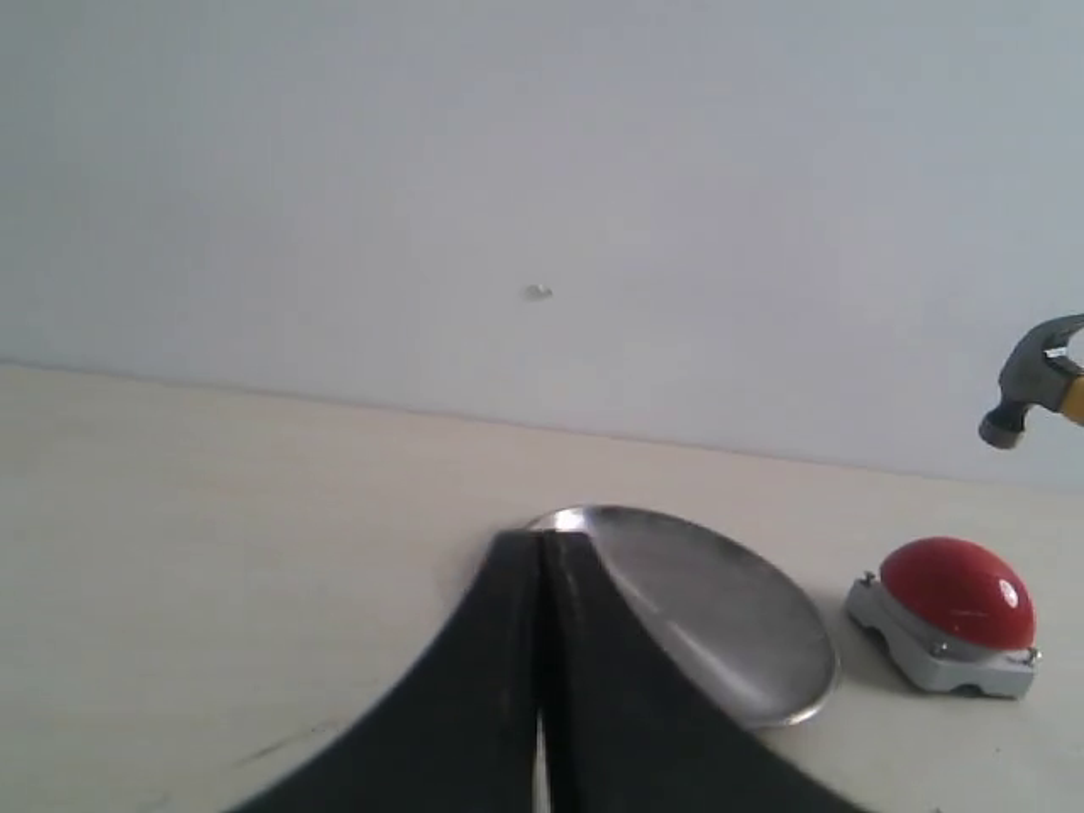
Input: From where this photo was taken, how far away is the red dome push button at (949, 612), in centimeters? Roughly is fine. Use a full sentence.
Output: The estimated depth of the red dome push button at (949, 612) from the camera is 50 centimetres.
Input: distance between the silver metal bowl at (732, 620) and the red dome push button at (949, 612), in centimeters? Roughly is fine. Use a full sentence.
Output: In the real scene, the silver metal bowl at (732, 620) and the red dome push button at (949, 612) are separated by 13 centimetres, point to point.
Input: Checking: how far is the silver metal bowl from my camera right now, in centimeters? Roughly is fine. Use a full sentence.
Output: Along the camera's viewing axis, the silver metal bowl is 51 centimetres out.
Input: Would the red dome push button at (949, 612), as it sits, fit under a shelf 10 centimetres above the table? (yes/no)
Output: yes
